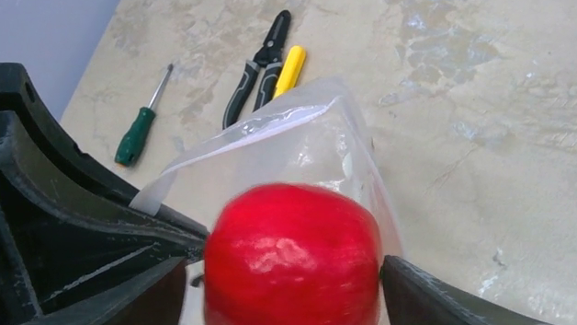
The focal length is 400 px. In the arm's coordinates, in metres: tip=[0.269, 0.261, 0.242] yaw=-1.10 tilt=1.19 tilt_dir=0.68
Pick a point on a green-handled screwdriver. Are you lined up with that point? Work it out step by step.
Green-handled screwdriver: pixel (138, 138)
Where the gripper would land if lowered straight down: (280, 265)
Offset right in the picture ≈ -0.325 m
Offset up in the picture ≈ 0.224 m
Picture right, in the arm's axes = (cos(yaw), sin(yaw)) = (cos(-1.10), sin(-1.10)) = (0.454, -0.891)
Picture up, in the arm's axes = (-sin(yaw), cos(yaw)) = (0.891, 0.454)
Move = offset right × picture right + offset up × picture up = -0.325 × (0.454, -0.891) + 0.224 × (0.891, 0.454) = (0.052, 0.391) m
New position = tip + move = (0.269, 0.261) + (0.052, 0.391) = (0.321, 0.652) m
Distance to move = √(0.052² + 0.391²) = 0.394 m
Lined up (within 0.02 m)? 0.394 ≥ 0.02, so no
